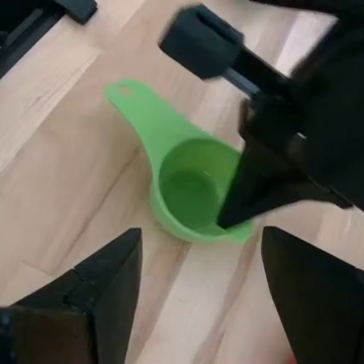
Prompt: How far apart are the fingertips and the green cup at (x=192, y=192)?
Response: ~13.6 centimetres

